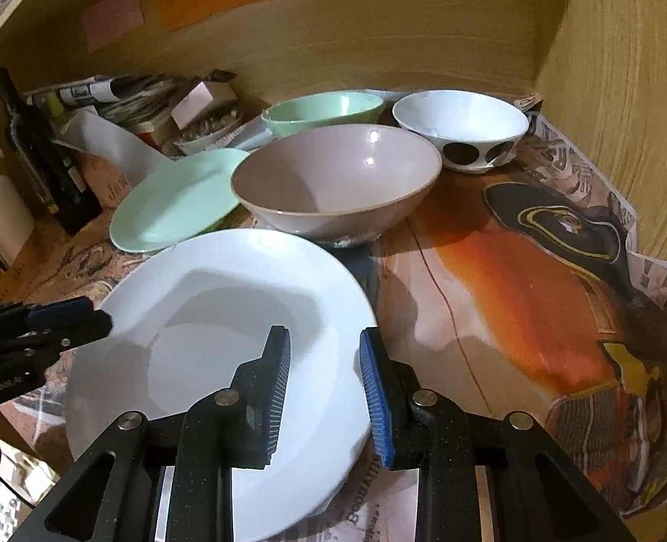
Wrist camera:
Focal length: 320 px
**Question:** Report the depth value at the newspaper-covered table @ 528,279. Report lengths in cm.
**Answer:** 17.0 cm

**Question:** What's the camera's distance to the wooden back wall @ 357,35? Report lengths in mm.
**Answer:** 324 mm

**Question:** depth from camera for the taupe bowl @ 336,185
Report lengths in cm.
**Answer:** 28.6 cm

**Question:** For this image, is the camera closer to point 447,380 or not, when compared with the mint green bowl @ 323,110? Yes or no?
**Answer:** yes

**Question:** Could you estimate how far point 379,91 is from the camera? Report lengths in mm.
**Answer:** 361 mm

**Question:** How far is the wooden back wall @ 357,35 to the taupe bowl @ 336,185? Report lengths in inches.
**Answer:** 8.8 in

